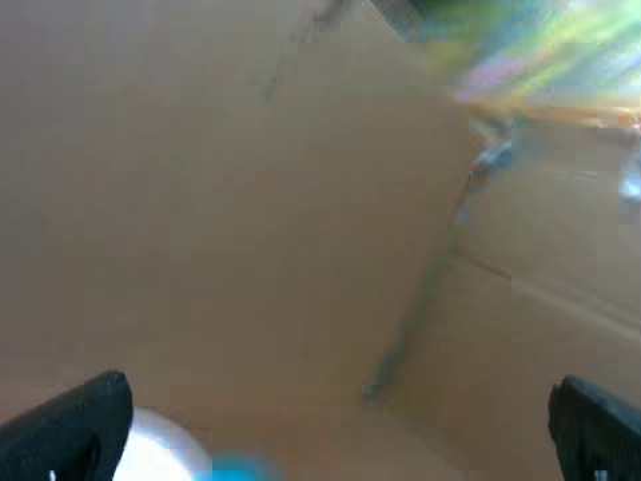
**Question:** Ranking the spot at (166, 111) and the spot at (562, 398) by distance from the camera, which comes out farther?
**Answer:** the spot at (166, 111)

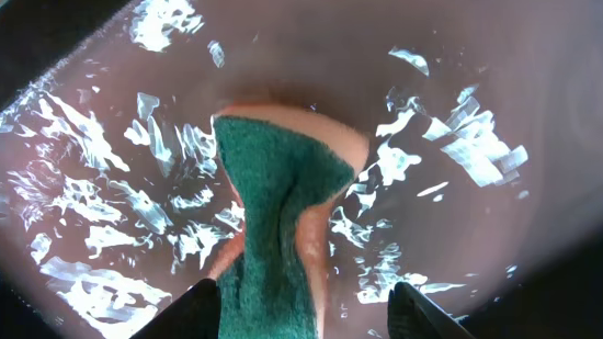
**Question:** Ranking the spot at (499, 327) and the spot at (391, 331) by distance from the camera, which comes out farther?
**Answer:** the spot at (499, 327)

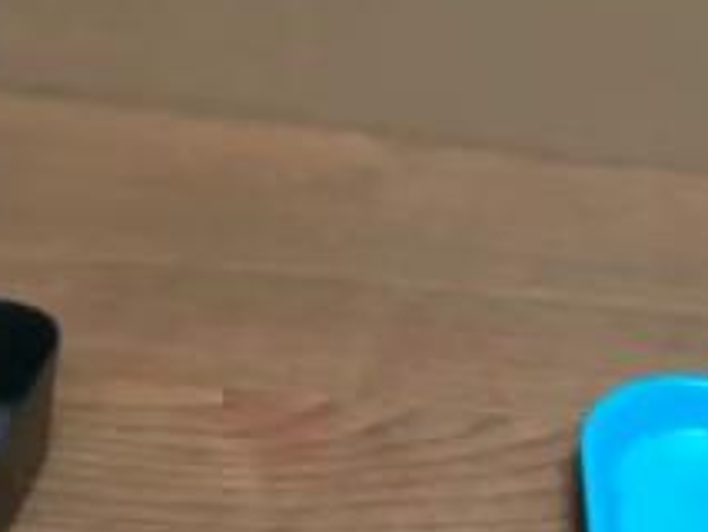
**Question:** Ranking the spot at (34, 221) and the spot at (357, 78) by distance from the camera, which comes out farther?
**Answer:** the spot at (357, 78)

